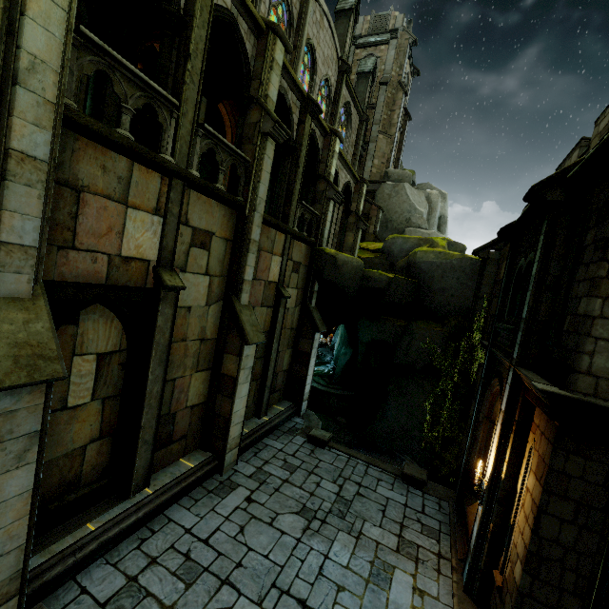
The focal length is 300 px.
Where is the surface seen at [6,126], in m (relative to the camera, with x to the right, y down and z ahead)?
(-4.19, -2.50, 4.27)

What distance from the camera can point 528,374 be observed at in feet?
20.0

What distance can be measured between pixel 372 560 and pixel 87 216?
404 inches

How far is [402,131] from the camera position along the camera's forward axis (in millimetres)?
33125

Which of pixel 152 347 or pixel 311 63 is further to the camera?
pixel 311 63

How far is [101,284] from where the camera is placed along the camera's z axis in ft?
20.5

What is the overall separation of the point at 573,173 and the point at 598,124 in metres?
5.94

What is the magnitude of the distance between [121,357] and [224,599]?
18.0ft

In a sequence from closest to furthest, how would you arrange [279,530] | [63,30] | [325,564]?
[63,30] < [325,564] < [279,530]

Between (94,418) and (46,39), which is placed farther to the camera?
(94,418)

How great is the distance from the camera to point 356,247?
20609mm

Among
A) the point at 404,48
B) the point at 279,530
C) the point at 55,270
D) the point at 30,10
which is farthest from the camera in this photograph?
the point at 404,48

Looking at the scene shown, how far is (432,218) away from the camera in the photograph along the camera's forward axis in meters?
30.6

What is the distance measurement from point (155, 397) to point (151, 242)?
3877 millimetres

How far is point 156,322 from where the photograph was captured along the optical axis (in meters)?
7.31

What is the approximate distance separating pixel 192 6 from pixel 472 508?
602 inches

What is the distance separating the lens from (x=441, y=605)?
6.89m

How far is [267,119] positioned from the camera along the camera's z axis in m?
9.36

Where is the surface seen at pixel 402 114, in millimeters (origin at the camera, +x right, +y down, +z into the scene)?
(10380, -20203, 32406)

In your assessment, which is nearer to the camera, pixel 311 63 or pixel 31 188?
pixel 31 188

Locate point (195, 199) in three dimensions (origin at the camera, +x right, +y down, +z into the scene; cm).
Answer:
(-290, -280, 810)

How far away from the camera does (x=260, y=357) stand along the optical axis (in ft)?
41.9

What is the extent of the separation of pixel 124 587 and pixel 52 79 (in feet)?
30.0
